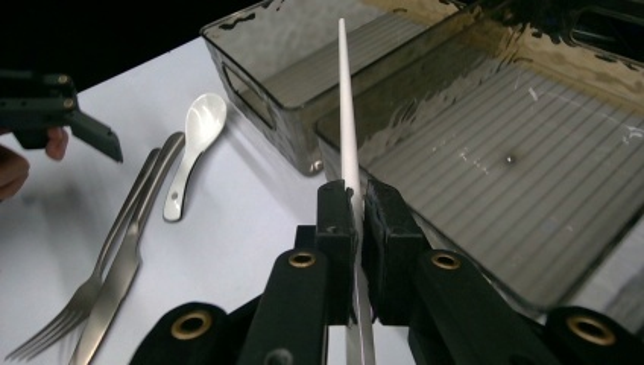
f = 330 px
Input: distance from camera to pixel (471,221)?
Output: around 23.4 centimetres
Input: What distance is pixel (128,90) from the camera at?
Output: around 39.8 centimetres
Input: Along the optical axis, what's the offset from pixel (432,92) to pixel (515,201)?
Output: around -4.4 centimetres
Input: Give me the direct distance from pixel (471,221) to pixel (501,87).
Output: around 15.6 centimetres
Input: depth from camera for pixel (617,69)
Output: around 27.5 centimetres
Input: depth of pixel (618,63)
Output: around 27.3 centimetres
